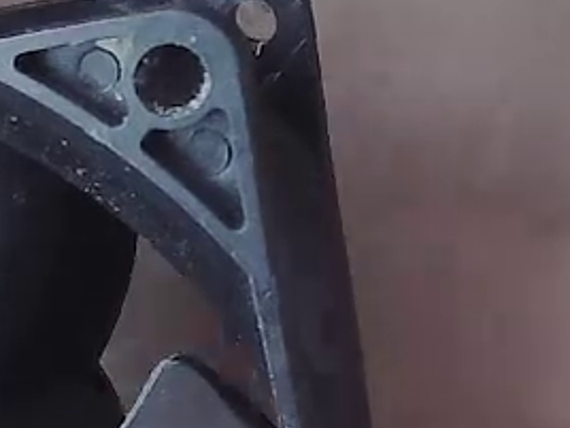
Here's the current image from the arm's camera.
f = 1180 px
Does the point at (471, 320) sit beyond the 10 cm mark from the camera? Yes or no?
yes
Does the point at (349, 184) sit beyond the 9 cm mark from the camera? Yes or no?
yes
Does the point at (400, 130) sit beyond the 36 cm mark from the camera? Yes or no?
no
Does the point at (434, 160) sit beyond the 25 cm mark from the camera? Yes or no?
no
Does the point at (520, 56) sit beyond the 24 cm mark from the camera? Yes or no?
no
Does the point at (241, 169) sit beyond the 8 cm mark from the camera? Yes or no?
yes
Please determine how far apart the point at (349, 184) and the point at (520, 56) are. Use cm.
3.1 cm
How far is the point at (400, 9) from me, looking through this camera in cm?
16.5 cm
